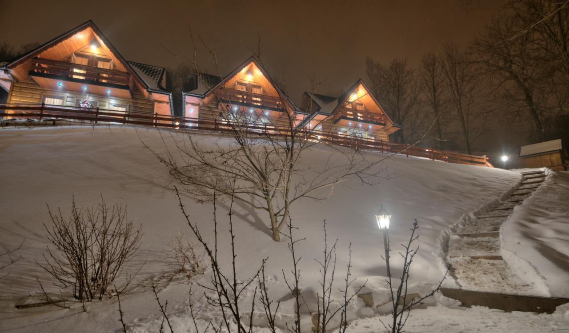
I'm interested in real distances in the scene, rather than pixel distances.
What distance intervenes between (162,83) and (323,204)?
62.2 ft

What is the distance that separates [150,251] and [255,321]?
2.88 meters

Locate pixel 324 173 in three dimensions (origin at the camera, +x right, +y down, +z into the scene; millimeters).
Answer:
(1666, 298, 11234)

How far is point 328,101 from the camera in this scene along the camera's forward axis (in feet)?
87.7

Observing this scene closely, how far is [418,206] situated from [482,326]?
5.96m

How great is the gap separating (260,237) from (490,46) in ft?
54.6

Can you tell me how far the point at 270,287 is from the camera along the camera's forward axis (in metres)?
4.75

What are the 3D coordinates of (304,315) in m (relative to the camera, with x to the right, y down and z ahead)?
(0.31, 2.31, 4.14)

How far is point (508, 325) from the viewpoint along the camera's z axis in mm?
3775

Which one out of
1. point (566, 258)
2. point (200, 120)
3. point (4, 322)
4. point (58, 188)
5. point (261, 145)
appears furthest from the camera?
point (200, 120)

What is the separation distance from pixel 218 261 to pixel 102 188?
15.3ft

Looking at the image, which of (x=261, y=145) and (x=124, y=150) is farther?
(x=261, y=145)

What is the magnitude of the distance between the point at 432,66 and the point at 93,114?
2986cm

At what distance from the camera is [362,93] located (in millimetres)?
24688

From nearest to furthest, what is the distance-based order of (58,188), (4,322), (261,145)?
(4,322) → (58,188) → (261,145)

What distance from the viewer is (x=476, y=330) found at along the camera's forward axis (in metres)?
3.67

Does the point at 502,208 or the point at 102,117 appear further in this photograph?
the point at 102,117

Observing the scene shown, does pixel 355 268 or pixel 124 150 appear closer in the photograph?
pixel 355 268

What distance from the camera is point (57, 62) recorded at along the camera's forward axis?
633 inches

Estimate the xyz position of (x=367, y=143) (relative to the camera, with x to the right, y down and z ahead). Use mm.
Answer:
(5421, -1482, 17547)

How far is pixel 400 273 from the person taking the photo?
536 cm

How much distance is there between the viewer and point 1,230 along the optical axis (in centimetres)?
552

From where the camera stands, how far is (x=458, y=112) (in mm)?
25547
